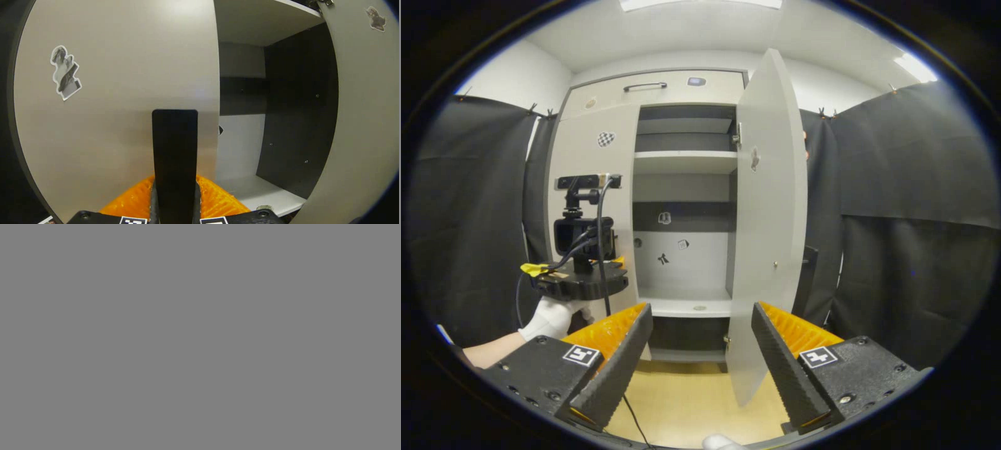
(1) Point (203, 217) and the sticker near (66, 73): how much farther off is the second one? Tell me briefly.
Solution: 5 cm farther.
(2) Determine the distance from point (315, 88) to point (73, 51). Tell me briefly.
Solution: Roughly 40 cm in a straight line.
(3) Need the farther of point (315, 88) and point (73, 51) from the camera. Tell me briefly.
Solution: Point (315, 88) is the farther one.
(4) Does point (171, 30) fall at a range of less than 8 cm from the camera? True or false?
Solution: False
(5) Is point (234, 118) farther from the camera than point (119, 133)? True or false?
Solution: True
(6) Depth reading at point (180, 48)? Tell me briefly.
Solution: Maybe 15 cm.
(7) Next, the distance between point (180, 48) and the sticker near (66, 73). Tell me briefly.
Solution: Around 12 cm, point to point.
